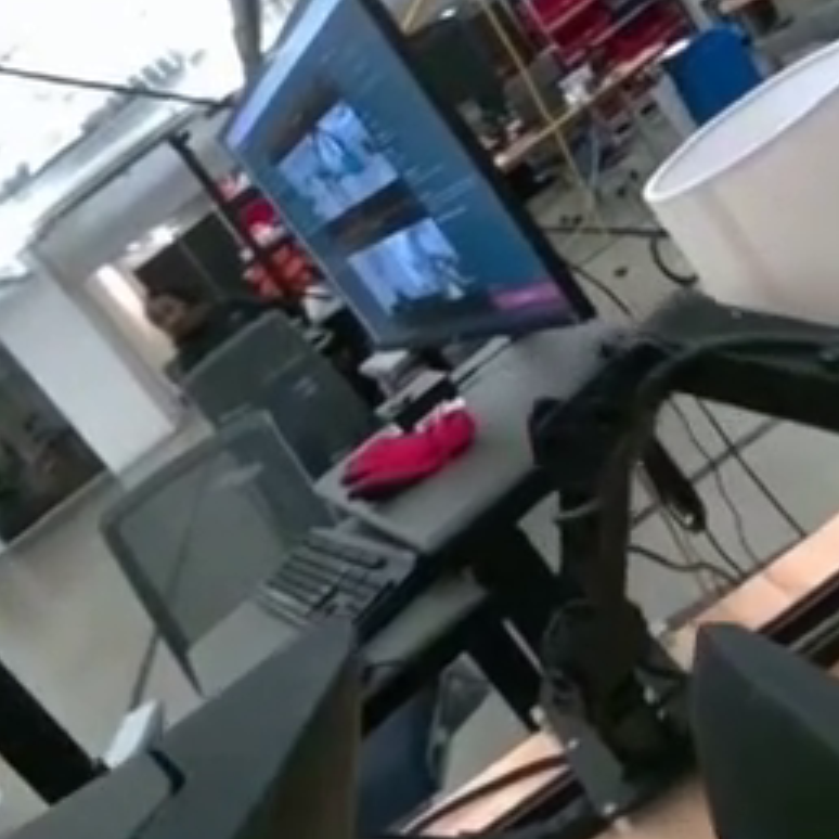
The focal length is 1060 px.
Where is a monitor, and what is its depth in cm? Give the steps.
Position in the image: (352, 147)
Edges: (280, 40), (487, 336)
Size in the image = √((487 - 280)² + (336 - 40)²) = 361 px
Actual size ≈ 41.0 cm
Depth = focal length · actual size / size in the image = 1060 · 41.0 / 361 = 120.4 cm
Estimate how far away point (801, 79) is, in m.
0.645
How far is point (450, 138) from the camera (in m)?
1.011
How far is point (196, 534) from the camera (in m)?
2.108
